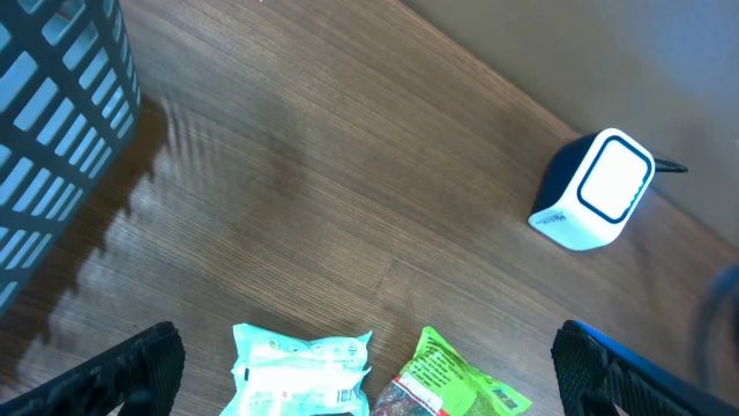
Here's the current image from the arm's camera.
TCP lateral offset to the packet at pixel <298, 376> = 60 mm left
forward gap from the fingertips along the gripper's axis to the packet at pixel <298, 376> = 148 mm
